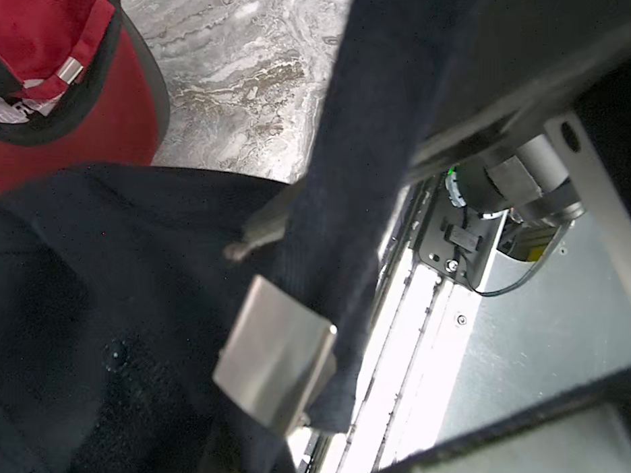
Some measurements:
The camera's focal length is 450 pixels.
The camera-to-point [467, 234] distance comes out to 48.7cm.
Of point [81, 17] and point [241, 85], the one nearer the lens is point [81, 17].
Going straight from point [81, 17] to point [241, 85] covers 17.2cm.
